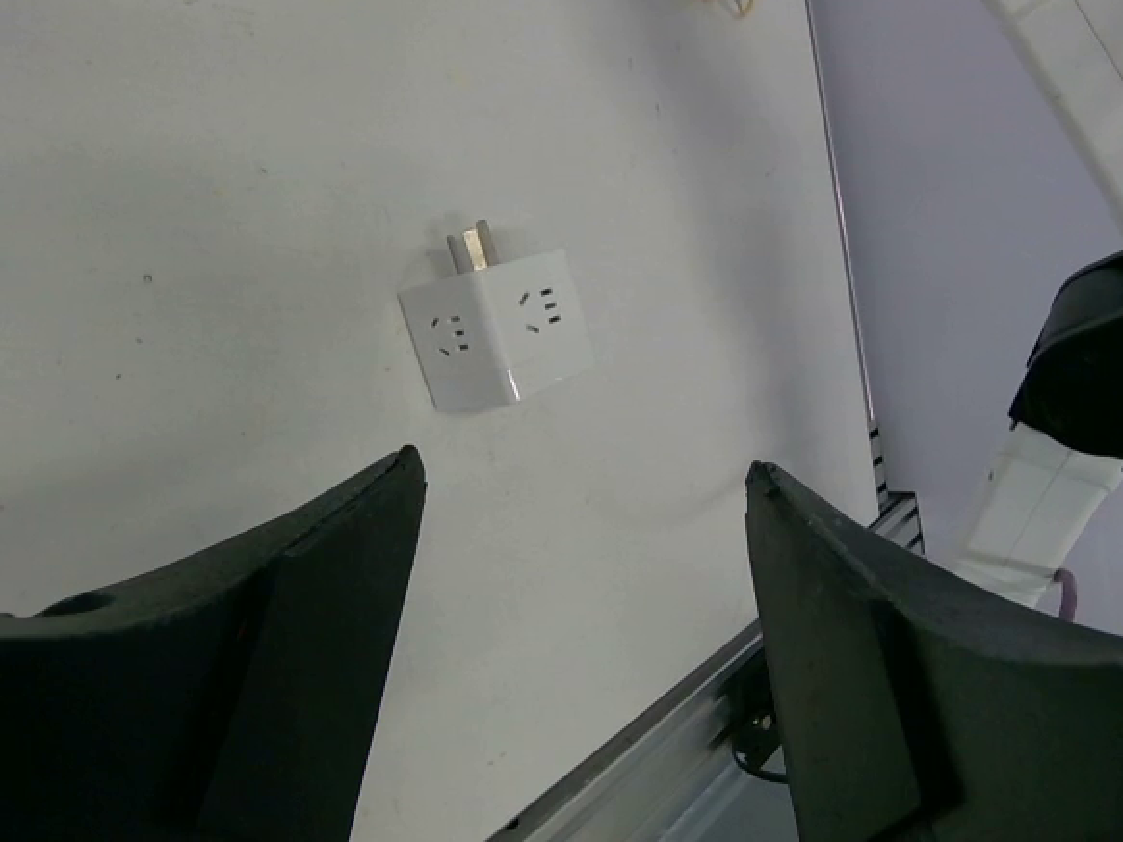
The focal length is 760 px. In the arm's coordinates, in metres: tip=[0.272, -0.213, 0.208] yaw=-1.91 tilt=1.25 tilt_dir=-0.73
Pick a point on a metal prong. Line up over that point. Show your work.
Metal prong: pixel (472, 249)
Where the gripper would land: (193, 493)
Gap right in the picture ≈ 0.094 m
Gap up in the picture ≈ 0.114 m
Picture right, in the arm's axes = (cos(yaw), sin(yaw)) = (cos(-1.91), sin(-1.91)) = (-0.333, -0.943)
Picture up, in the arm's axes = (-sin(yaw), cos(yaw)) = (0.943, -0.333)
Move = gap right × picture right + gap up × picture up = 0.094 × (-0.333, -0.943) + 0.114 × (0.943, -0.333) = (0.076, -0.127) m
Target = tip + move = (0.272, -0.213) + (0.076, -0.127) = (0.348, -0.340) m
Length of the move = √(0.076² + (-0.127)²) = 0.148 m
Already lined up (within 0.02 m)? 0.148 ≥ 0.02, so no
